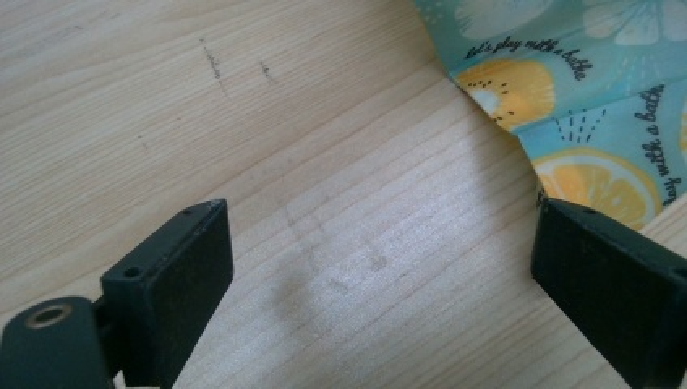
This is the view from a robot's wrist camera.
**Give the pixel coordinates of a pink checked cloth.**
No pink checked cloth in this image

